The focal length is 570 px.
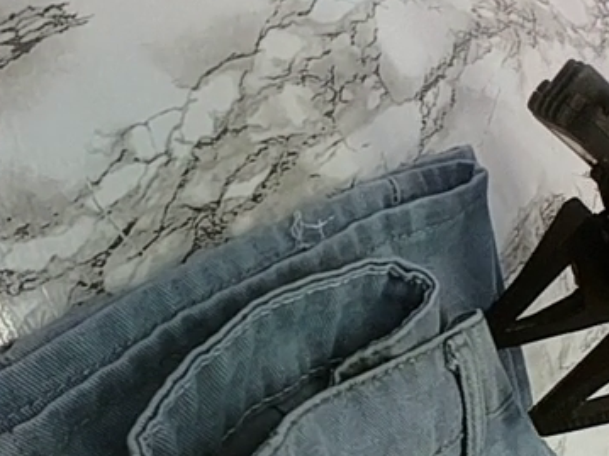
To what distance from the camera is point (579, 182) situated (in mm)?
374

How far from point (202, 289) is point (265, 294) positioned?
2.0cm

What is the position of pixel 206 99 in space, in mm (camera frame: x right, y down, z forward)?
(-35, -47, 203)

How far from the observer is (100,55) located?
18.1 cm

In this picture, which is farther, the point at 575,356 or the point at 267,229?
the point at 575,356

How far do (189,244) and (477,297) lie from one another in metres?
0.14

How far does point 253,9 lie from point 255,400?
0.15 m

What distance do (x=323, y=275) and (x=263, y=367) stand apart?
0.04m

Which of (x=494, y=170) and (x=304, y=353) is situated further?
(x=494, y=170)

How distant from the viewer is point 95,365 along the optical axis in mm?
145

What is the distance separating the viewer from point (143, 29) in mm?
192

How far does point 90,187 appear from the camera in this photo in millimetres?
172

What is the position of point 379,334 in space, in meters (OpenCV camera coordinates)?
(0.026, 0.037, 0.198)

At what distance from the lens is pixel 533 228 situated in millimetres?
324

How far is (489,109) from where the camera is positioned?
0.31 metres

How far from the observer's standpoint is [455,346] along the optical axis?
0.653 feet

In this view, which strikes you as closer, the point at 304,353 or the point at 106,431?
the point at 106,431

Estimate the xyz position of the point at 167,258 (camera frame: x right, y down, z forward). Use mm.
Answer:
(-45, 10, 184)

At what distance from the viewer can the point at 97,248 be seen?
0.559 feet

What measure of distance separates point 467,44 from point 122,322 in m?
0.26

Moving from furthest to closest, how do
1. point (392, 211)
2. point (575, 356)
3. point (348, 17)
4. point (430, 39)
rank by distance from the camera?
point (575, 356) → point (430, 39) → point (348, 17) → point (392, 211)

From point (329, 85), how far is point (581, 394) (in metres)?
0.16

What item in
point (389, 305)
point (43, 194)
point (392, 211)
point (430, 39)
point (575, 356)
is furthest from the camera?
point (575, 356)
